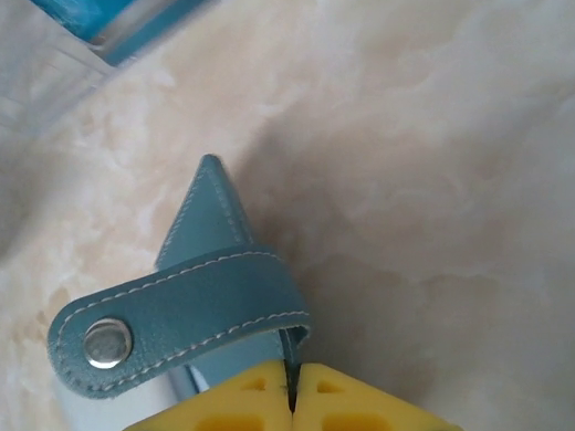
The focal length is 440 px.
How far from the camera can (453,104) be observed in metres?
0.116

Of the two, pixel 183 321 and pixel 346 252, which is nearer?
pixel 183 321

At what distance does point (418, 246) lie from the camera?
11.8 cm

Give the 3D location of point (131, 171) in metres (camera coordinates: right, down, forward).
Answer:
(-0.075, -0.021, 0.208)

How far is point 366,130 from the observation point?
0.132 metres

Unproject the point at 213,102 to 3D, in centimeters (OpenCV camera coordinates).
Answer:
(-3.0, -4.6, 17.7)

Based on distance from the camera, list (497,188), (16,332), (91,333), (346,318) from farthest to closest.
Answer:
(16,332)
(346,318)
(497,188)
(91,333)

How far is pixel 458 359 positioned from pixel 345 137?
0.071m

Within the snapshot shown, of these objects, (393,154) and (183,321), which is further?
(393,154)

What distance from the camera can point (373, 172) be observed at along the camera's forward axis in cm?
12.9

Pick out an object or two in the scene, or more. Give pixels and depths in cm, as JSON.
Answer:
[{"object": "closing strap", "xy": [175, 324], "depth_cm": 8.8}]

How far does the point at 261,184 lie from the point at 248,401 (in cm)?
9.3

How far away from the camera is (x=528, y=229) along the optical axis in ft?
0.334

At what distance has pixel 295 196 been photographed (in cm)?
14.6

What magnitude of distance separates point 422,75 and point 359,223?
4.6 cm

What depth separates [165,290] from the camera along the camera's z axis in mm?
91

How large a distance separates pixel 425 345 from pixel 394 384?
0.014 meters

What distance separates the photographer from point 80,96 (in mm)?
249
